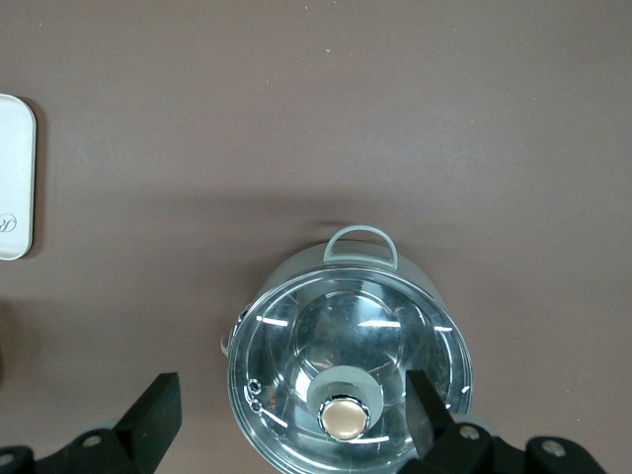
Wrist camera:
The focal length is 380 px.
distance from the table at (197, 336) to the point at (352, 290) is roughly 229 millimetres
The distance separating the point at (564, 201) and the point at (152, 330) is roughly 559 millimetres.
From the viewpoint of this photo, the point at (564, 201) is 455 millimetres away.
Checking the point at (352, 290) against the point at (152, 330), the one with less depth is the point at (352, 290).
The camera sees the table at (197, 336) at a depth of 526 millimetres.
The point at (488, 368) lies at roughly 494 millimetres from the camera.
